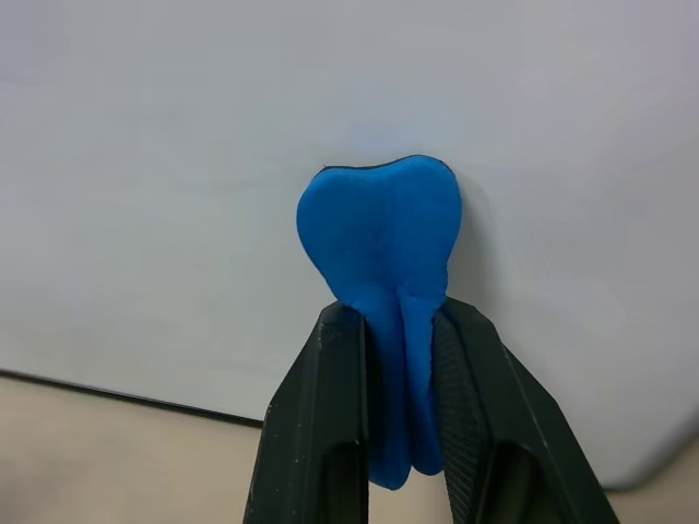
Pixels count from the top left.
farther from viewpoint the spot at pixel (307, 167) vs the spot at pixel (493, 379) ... the spot at pixel (307, 167)
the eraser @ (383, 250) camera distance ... 9 cm
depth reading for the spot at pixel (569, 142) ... 9 cm
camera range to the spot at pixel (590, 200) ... 9 cm
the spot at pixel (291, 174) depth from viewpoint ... 10 cm
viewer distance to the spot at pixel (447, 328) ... 8 cm
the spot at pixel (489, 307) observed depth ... 11 cm
